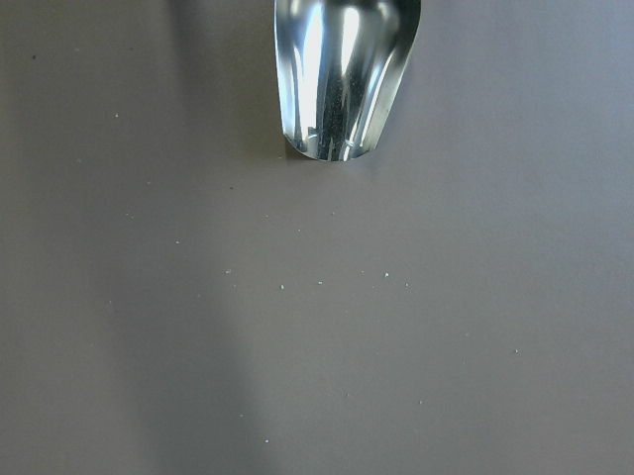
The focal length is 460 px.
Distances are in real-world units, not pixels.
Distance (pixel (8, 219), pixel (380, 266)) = 0.277 meters
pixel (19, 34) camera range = 0.324 meters
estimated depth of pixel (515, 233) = 0.354 meters
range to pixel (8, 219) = 0.333 meters
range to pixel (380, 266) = 0.350 meters
